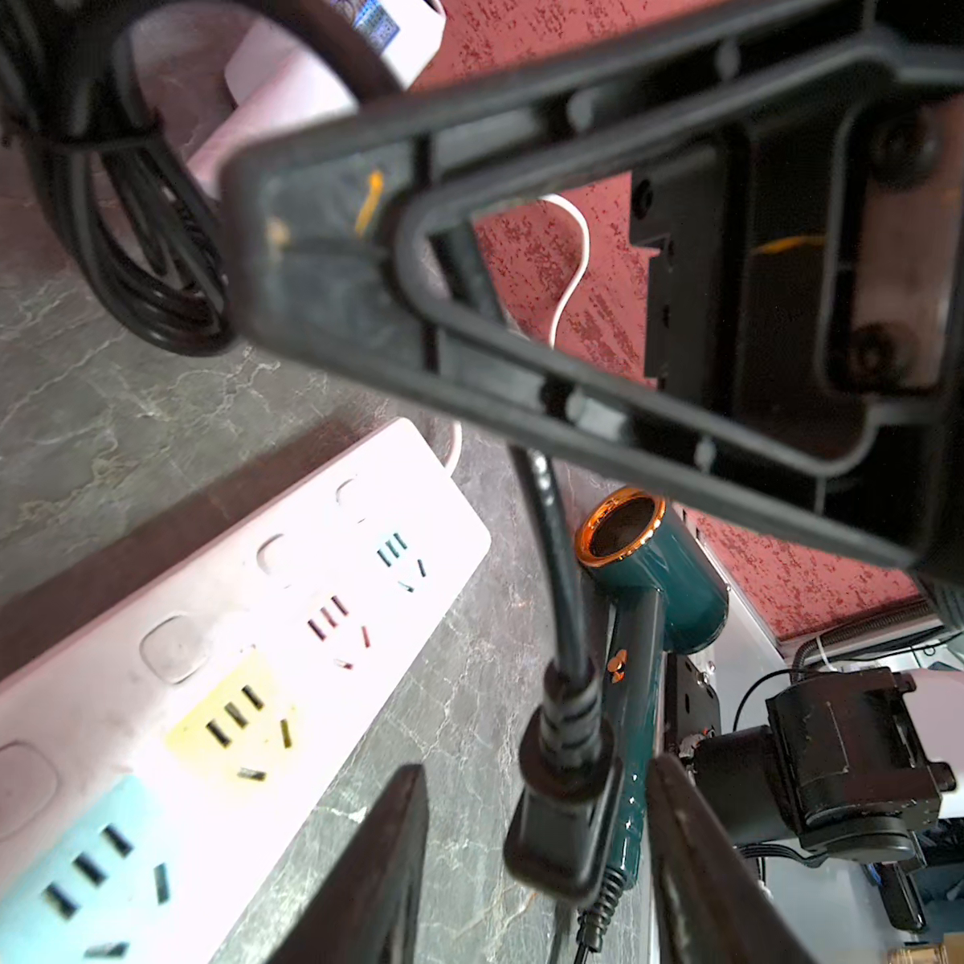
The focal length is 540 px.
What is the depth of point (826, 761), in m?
0.301
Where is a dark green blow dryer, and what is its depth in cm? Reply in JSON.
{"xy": [655, 584], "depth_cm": 37.3}
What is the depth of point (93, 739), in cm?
12.9
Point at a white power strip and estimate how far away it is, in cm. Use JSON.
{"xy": [88, 692], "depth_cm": 13.1}
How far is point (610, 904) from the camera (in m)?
0.253
